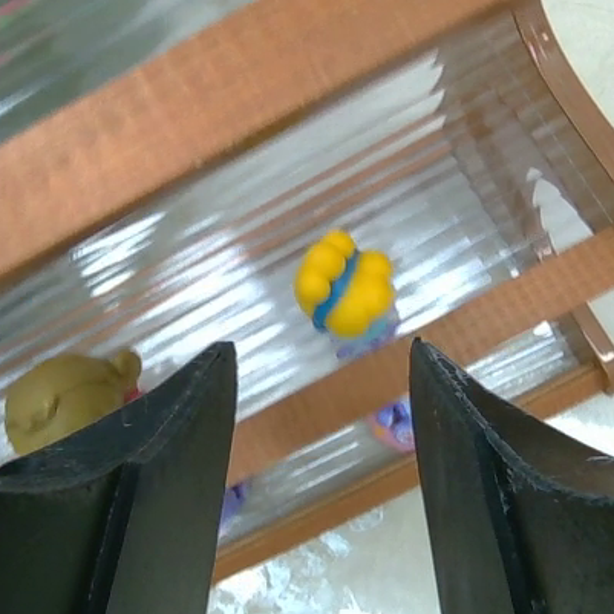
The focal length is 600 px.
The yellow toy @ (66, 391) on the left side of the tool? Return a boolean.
true
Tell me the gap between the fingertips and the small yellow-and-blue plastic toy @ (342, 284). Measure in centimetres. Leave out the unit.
3.4
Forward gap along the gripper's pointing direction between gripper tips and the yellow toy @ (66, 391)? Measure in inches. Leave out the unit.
0.4
